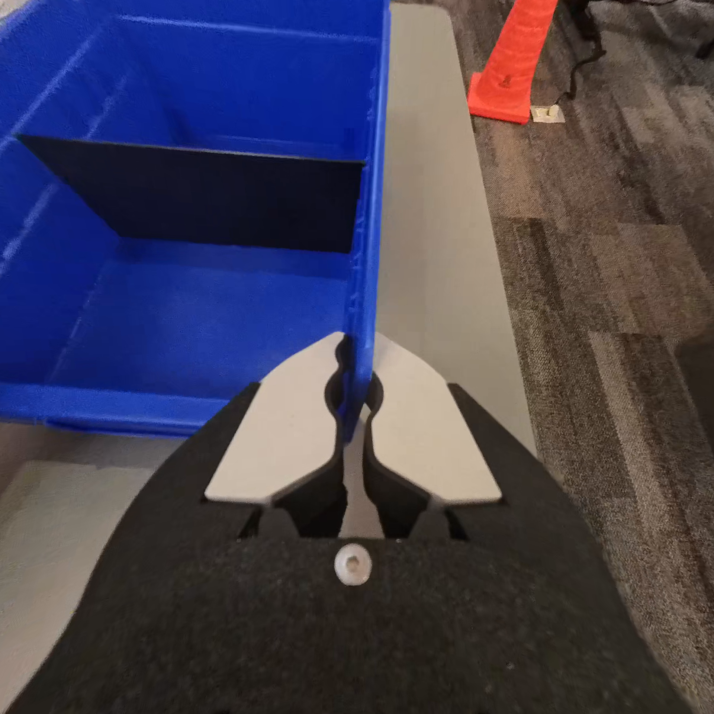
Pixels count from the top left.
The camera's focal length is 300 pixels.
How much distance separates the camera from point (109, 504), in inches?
About 6.6 in.
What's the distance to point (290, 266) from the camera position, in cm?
About 22.9 cm.
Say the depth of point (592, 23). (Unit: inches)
About 67.8 in.
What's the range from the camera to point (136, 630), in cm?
About 4.2 cm.
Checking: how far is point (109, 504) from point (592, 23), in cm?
About 293.9 cm.
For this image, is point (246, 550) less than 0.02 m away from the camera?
No.
